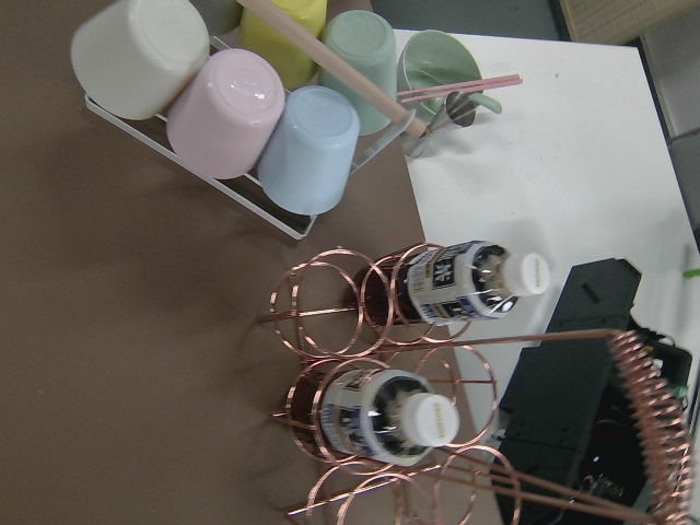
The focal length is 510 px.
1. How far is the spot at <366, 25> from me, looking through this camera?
39.9 cm
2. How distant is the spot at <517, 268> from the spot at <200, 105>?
24.5 cm
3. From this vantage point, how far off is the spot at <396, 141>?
59.1 cm
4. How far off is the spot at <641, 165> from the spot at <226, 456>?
89.1 cm
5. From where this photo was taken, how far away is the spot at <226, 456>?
45.4 cm
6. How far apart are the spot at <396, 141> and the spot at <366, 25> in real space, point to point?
20.1 cm
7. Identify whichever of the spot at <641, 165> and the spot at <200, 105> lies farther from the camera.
the spot at <641, 165>
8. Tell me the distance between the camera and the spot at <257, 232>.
50.2 cm
